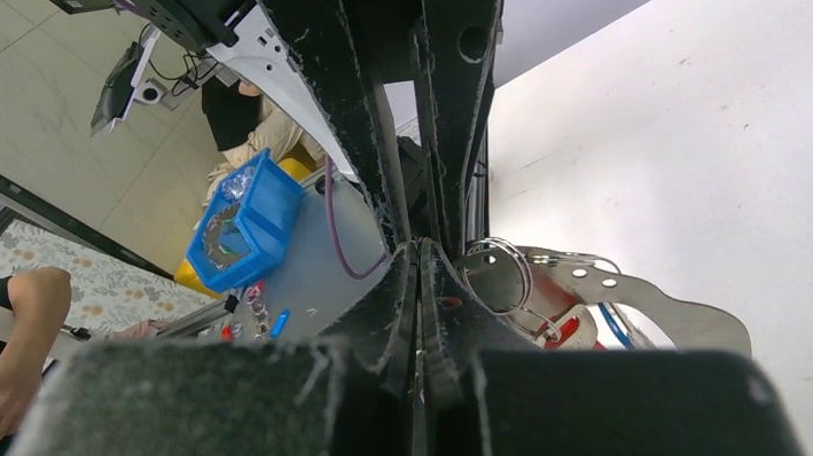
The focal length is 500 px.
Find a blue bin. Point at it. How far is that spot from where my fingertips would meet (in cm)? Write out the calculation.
Where the fingertips would meet: at (420, 251), depth ≈ 14.9 cm
Blue bin: at (273, 194), depth ≈ 92.8 cm
Ahead = object depth - fingertip depth = 92.8 - 14.9 = 77.9 cm
Right of the fingertips ≈ -28.3 cm
Down from the fingertips ≈ -1.4 cm
Straight-line distance = √(ahead² + right² + down²) = √(77.9² + (-28.3)² + (-1.4)²) = 82.9 cm
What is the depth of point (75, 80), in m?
2.449
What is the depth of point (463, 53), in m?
0.126
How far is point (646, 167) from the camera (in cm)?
48.3
